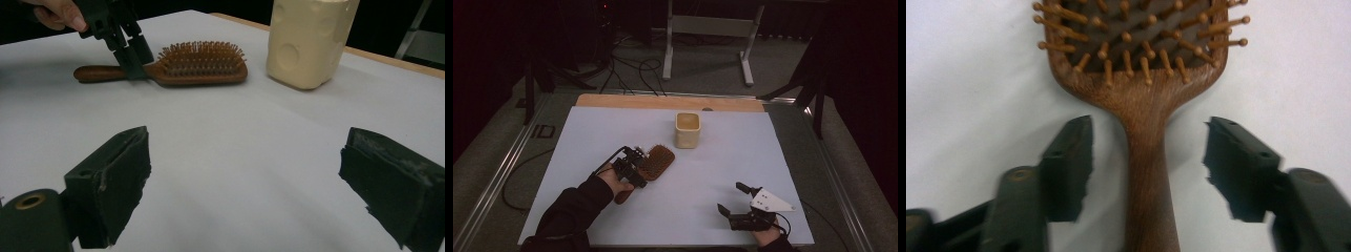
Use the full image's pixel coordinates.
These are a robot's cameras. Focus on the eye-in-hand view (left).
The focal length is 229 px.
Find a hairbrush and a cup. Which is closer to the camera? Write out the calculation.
Hairbrush: at (202, 65), depth ≈ 29.3 cm
Cup: at (306, 40), depth ≈ 26.2 cm
Depths: 26.2 < 29.3
Answer: cup
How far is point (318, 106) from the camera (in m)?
0.276
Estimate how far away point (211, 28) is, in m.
0.516
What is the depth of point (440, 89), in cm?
31.0
